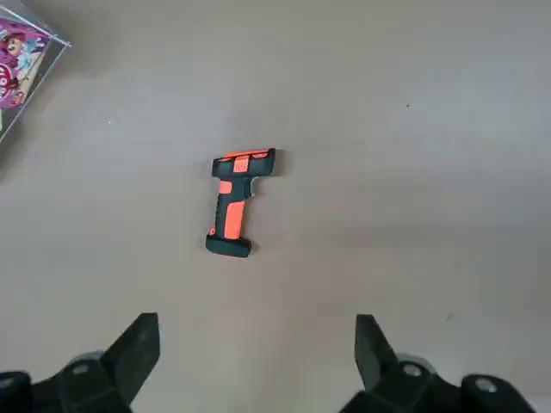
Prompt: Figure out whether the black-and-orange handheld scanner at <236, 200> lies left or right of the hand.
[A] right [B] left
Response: [B]

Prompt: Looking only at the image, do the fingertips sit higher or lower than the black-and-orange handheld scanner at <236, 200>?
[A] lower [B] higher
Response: [A]

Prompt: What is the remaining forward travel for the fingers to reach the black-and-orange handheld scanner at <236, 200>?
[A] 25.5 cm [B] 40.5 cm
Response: [B]

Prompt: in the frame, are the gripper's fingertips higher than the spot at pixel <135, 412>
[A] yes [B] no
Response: [A]

